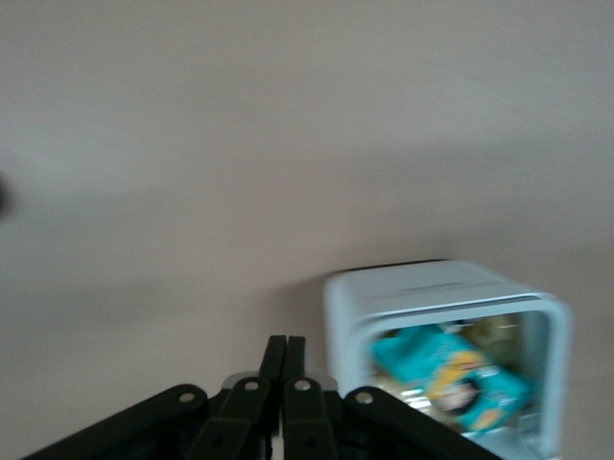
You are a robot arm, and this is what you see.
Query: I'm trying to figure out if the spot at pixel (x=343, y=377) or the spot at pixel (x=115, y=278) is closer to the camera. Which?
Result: The spot at pixel (x=343, y=377) is closer.
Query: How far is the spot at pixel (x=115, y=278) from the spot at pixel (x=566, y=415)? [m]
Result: Around 0.492 metres.
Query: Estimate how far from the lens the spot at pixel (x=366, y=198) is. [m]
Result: Estimated at 0.337 metres.
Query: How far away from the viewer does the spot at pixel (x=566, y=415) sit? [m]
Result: 0.410 metres, roughly.
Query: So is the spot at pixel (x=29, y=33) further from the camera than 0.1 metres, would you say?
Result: Yes
